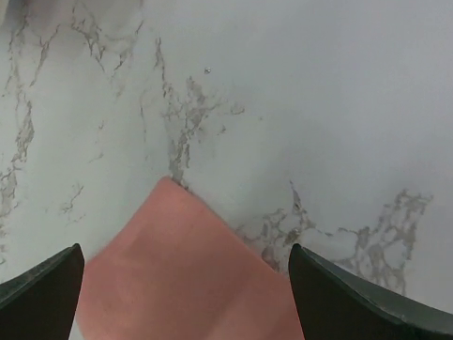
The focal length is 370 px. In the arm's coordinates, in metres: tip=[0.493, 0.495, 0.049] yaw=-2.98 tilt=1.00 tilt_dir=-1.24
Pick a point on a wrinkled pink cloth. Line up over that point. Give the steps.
Wrinkled pink cloth: pixel (188, 320)
Spot straight below the gripper: (200, 256)
Gap right in the picture ≈ -0.006 m
Gap up in the picture ≈ -0.030 m
Picture right, in the arm's axes = (cos(yaw), sin(yaw)) = (cos(-2.98), sin(-2.98)) = (-0.987, -0.161)
Picture up, in the arm's axes = (-sin(yaw), cos(yaw)) = (0.161, -0.987)
Move = gap right * picture right + gap up * picture up = -0.006 * (-0.987, -0.161) + (-0.030) * (0.161, -0.987) = (0.001, 0.031) m
Target = tip + move = (0.493, 0.495) + (0.001, 0.031) = (0.494, 0.526) m
Distance to move = sqrt(0.001^2 + 0.031^2) = 0.031 m
Lined up already (within 0.02 m)? 0.031 >= 0.02, so no
